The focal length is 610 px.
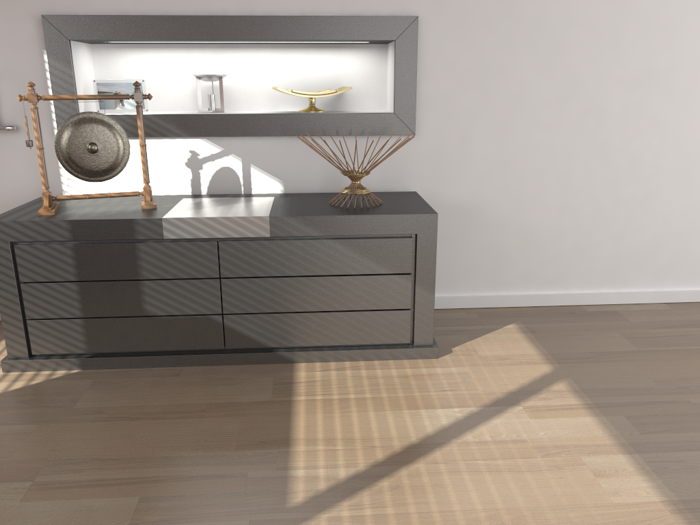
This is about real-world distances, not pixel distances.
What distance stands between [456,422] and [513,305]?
46.5 inches

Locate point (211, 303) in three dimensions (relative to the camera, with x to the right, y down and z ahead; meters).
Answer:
(-0.55, 0.16, 2.39)

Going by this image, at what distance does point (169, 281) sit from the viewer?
235 centimetres

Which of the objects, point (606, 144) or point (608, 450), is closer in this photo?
point (608, 450)

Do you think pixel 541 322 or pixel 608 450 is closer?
pixel 608 450

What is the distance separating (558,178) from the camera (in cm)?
291

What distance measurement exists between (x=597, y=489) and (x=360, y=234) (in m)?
1.19

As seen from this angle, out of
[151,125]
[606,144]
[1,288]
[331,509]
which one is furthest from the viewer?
[606,144]

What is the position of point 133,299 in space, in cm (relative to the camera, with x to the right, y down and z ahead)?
(-84, 14, 236)

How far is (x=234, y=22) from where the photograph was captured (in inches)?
103

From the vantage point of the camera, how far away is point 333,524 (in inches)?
61.6

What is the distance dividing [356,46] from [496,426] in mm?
1883

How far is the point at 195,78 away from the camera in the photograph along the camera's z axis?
2.91 m

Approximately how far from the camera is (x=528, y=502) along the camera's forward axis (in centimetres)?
165

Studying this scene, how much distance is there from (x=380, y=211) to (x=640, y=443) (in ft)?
3.96

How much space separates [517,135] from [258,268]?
1.38m

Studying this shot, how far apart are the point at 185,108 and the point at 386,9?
1065 mm

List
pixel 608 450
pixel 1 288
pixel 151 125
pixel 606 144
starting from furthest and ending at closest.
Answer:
pixel 606 144
pixel 151 125
pixel 1 288
pixel 608 450

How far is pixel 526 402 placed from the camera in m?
2.15

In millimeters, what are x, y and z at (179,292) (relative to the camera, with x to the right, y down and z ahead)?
(-666, 116, 2366)

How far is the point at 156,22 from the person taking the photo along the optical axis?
258cm

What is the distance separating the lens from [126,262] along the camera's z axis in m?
2.32

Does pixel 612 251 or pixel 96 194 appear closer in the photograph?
pixel 96 194
